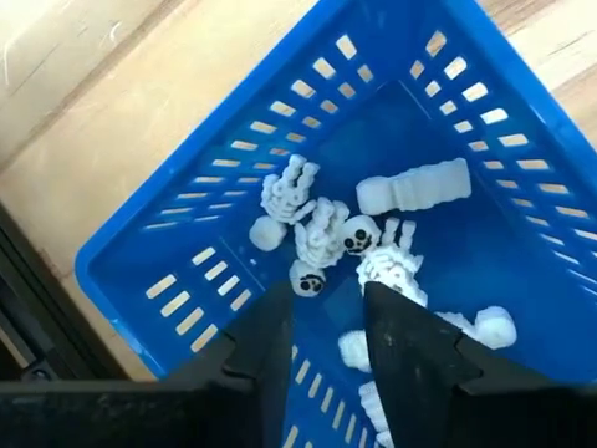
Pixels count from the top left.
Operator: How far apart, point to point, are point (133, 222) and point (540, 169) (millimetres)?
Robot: 96 mm
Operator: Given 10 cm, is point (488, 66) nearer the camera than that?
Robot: Yes
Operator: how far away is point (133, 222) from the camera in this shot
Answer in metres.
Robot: 0.10 m
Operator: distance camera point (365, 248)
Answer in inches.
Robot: 5 in
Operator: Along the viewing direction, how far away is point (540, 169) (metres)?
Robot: 0.09 m
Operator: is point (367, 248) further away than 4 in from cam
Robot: Yes
